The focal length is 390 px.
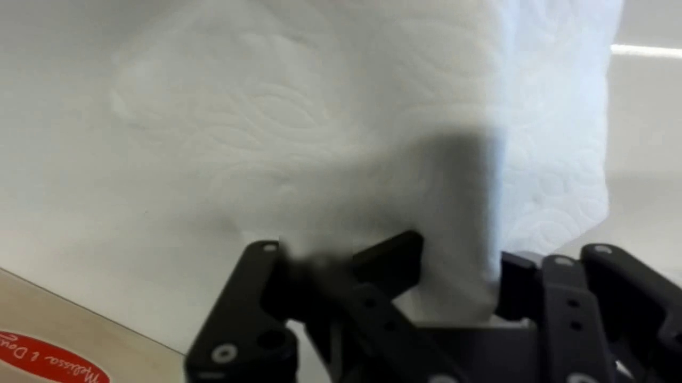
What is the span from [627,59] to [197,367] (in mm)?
199

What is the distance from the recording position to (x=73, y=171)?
156 mm

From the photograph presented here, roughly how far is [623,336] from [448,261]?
0.168 ft

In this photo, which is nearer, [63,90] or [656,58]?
[63,90]

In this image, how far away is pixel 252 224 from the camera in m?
0.175

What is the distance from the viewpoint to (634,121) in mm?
184

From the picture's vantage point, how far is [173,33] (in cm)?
13.7

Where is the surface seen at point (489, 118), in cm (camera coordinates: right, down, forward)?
(4.5, -2.3, 12.1)

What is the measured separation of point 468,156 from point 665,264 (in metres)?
0.206

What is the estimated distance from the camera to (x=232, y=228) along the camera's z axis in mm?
180

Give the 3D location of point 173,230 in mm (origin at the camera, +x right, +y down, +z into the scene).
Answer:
(-76, 17, 176)

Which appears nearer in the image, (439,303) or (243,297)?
(243,297)

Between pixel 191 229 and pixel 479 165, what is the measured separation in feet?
0.415

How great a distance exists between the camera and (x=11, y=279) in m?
0.171

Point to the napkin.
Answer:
(320,117)

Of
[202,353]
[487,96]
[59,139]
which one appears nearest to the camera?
[202,353]

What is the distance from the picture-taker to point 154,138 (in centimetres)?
15.4

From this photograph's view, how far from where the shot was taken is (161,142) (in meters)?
0.155
